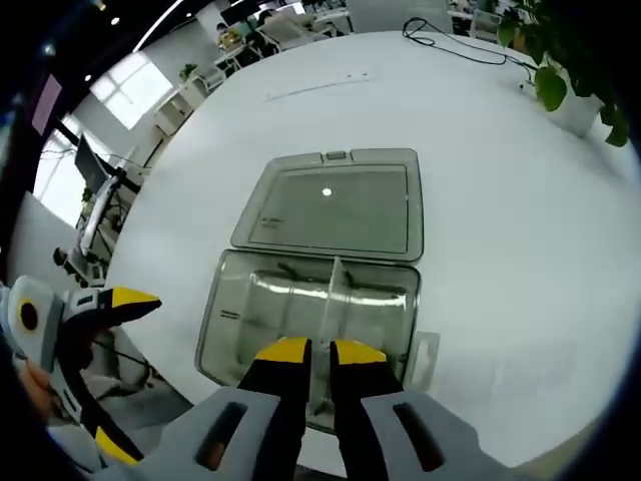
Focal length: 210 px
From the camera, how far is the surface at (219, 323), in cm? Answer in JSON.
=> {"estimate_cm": 16.9}
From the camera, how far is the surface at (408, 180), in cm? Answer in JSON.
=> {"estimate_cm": 17.0}
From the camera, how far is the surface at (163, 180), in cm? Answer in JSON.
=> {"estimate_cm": 43.8}
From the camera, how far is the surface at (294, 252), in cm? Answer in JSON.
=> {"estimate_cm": 16.1}
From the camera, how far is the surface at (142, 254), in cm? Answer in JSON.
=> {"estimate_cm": 33.5}
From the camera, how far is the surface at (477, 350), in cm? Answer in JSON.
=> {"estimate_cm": 11.9}
